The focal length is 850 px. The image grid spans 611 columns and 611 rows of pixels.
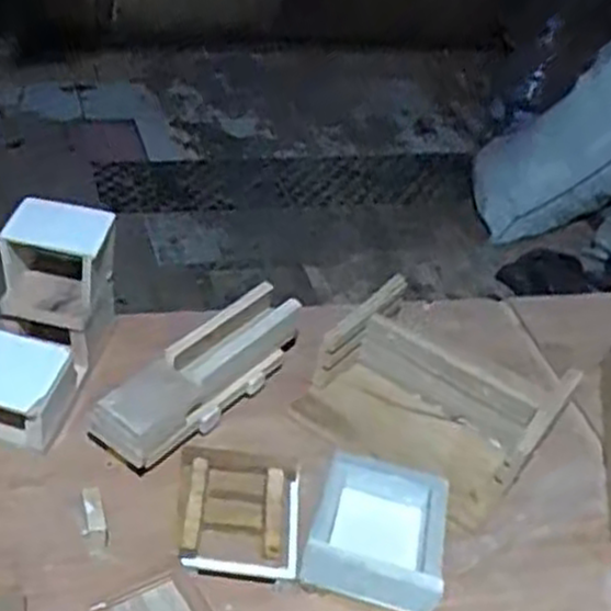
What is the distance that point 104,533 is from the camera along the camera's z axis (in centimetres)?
82.2

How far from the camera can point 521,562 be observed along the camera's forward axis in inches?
36.39

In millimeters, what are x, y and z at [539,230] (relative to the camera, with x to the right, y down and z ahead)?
(695, -220, 2682)

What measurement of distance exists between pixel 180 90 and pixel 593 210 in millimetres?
1345

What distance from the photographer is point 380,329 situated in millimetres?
1055

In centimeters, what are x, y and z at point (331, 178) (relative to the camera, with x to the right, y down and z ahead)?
(7.8, -40.0, 275.6)

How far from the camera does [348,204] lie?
269.0cm

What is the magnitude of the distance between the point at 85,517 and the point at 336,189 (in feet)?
6.56

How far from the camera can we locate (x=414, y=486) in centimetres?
91.9

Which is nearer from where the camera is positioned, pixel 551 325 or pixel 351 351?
pixel 351 351

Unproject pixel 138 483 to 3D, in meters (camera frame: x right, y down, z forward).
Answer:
(-0.181, 0.193, 0.904)

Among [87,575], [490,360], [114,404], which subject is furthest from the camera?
[490,360]

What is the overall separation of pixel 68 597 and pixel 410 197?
224.7 centimetres

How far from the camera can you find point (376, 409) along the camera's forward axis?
104.5cm

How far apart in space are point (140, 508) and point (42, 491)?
0.11 metres

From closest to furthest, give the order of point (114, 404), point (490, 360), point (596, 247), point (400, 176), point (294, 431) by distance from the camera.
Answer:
point (114, 404), point (294, 431), point (490, 360), point (596, 247), point (400, 176)

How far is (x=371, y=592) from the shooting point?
2.721ft

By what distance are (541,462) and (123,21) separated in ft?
7.08

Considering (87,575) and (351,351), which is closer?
(87,575)

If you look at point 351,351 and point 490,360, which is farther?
point 490,360

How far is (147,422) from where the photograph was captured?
2.930 ft

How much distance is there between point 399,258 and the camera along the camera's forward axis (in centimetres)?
256.0

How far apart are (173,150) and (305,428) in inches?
76.81
